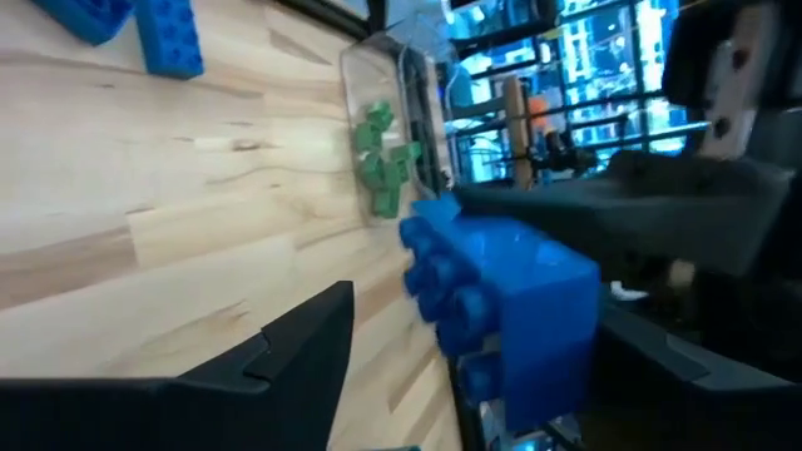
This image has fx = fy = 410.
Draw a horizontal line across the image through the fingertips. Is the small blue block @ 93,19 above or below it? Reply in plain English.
In the image, the small blue block @ 93,19 is above the fingertips.

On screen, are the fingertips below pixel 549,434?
No.

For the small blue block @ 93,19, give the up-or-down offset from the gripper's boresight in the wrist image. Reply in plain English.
Nudge it 0.089 metres up.

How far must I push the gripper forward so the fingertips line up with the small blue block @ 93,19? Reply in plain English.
Roughly 0.156 metres ahead of the tips.

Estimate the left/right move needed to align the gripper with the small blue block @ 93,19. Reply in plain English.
Estimate: 0.186 metres left.

